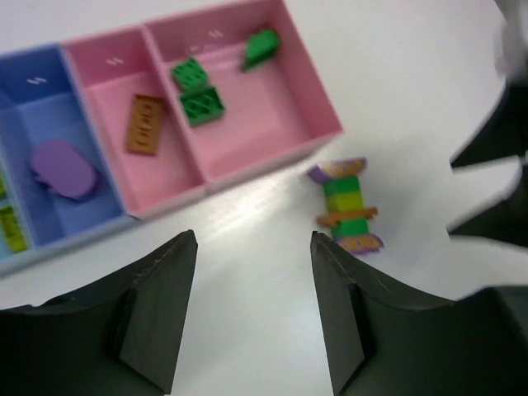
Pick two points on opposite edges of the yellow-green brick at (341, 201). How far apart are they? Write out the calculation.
Physical size ≈ 4.1 cm
Edges: (326, 204), (362, 199)
Size in the image = √((362 − 326)² + (204 − 199)²) = 36 px
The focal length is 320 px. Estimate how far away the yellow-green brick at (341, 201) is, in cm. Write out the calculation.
Distance from the camera = focal length × physical size / size in the image = 320 × 4.1 / 36 = 36.4 cm
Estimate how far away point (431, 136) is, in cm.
44.3
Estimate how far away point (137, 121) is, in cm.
34.7
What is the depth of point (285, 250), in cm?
37.2
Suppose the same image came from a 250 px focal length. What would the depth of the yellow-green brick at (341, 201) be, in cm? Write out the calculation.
Distance from the camera = focal length × physical size / size in the image = 250 × 4.1 / 36 = 28.5 cm
